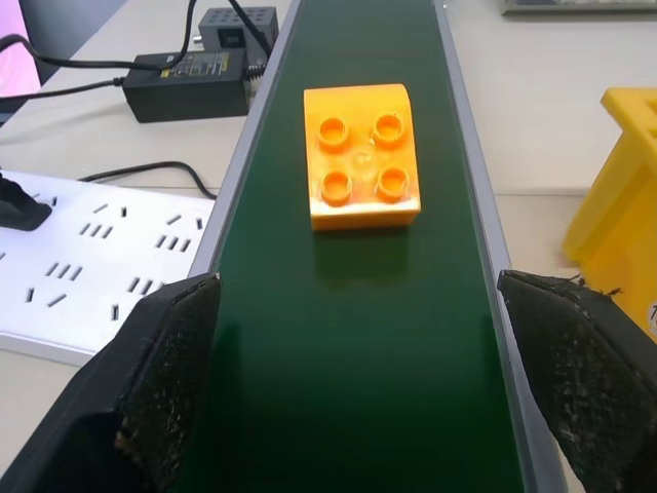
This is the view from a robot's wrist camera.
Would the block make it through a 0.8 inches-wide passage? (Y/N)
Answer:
N
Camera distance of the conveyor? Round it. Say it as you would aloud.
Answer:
Four inches
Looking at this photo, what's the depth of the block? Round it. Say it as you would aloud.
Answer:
Five inches
